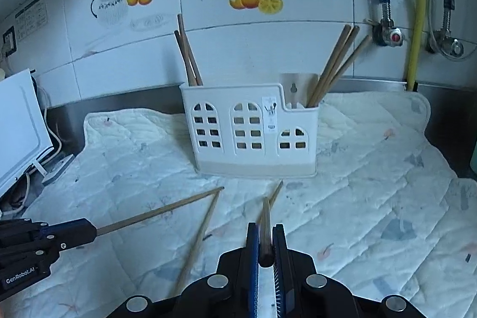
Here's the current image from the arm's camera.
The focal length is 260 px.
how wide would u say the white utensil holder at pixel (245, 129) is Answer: Probably around 18.7 centimeters.
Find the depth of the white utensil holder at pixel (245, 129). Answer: Roughly 35.5 centimeters from the viewpoint.
